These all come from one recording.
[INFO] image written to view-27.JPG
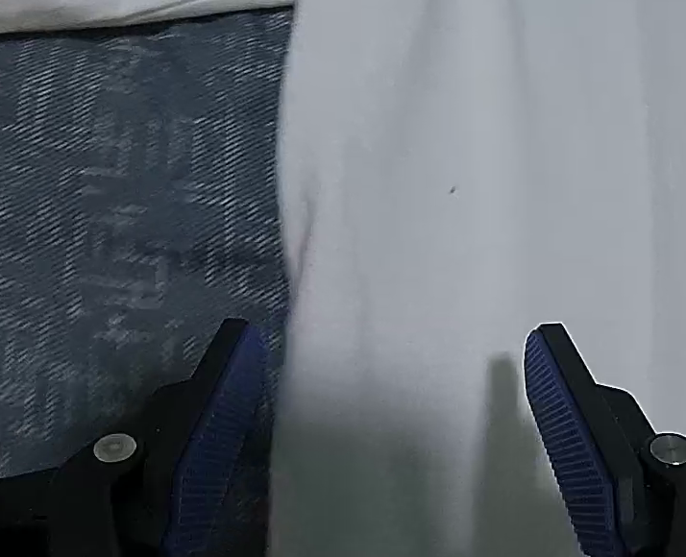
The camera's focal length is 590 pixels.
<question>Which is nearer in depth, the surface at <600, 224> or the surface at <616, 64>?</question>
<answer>The surface at <600, 224></answer>
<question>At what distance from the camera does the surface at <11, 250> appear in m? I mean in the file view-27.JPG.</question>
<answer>0.108 m</answer>
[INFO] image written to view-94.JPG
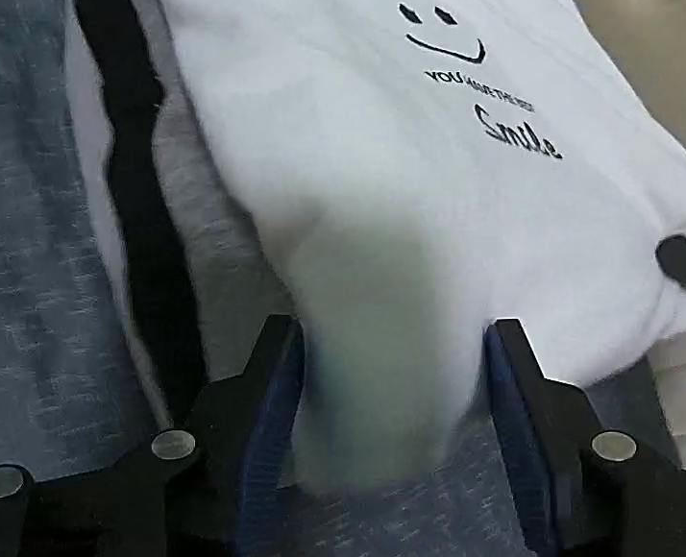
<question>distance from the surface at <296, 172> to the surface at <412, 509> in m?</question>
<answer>0.208 m</answer>
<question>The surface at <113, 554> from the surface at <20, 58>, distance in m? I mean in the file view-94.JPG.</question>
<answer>0.246 m</answer>
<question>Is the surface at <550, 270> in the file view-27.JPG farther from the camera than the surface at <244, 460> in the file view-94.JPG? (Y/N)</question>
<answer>Y</answer>
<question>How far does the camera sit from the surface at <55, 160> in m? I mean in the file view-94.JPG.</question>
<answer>0.231 m</answer>
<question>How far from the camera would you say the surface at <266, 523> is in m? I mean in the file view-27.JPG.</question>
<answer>0.108 m</answer>
